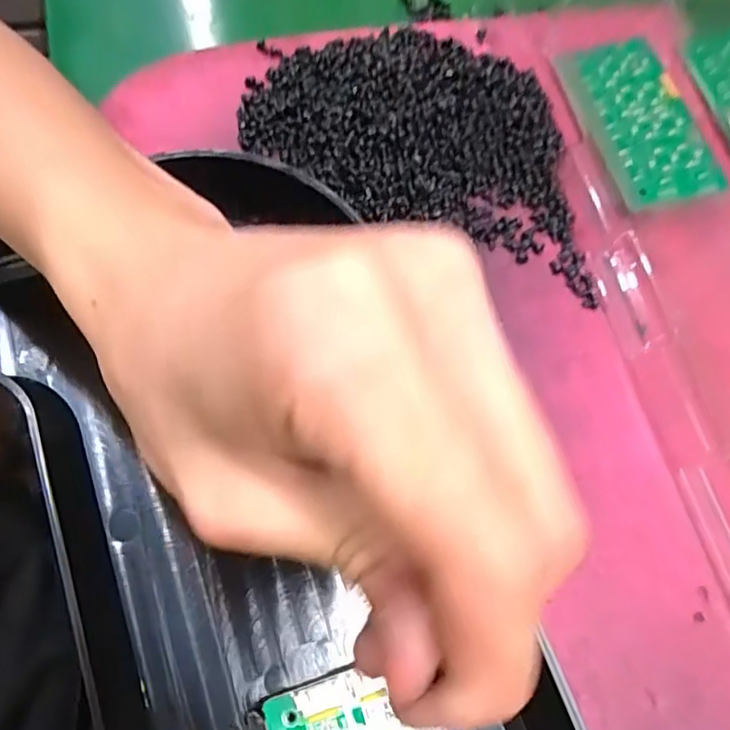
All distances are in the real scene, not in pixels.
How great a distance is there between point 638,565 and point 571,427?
2.30 inches

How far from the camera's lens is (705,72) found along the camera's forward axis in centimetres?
35.8

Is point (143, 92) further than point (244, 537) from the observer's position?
Yes

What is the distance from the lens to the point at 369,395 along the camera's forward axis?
8.8cm

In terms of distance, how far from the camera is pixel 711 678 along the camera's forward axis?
0.809 ft

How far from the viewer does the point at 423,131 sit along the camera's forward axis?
0.981 ft

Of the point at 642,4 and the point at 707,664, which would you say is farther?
the point at 642,4

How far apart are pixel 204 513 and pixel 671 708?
0.211 meters

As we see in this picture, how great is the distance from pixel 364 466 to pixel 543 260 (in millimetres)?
234

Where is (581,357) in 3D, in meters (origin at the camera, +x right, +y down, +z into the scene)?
(0.089, -0.001, 0.289)

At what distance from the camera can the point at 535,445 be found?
10.6 cm

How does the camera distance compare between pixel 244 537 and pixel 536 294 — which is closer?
pixel 244 537

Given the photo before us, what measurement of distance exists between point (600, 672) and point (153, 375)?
0.209m

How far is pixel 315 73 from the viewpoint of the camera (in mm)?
307

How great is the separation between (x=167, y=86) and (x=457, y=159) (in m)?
0.140

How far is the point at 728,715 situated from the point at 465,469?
22.6 centimetres

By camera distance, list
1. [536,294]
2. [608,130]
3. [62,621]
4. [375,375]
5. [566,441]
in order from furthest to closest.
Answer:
[62,621], [608,130], [536,294], [566,441], [375,375]

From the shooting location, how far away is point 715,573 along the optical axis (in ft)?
0.860

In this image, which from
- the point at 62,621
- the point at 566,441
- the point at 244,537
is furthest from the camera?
the point at 62,621

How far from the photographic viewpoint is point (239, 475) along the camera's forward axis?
11.2cm

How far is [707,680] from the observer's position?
0.246 meters

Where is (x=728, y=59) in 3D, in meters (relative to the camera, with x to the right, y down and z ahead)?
(0.175, -0.149, 0.363)

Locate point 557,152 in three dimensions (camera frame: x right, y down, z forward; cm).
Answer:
(8.4, -9.5, 31.6)
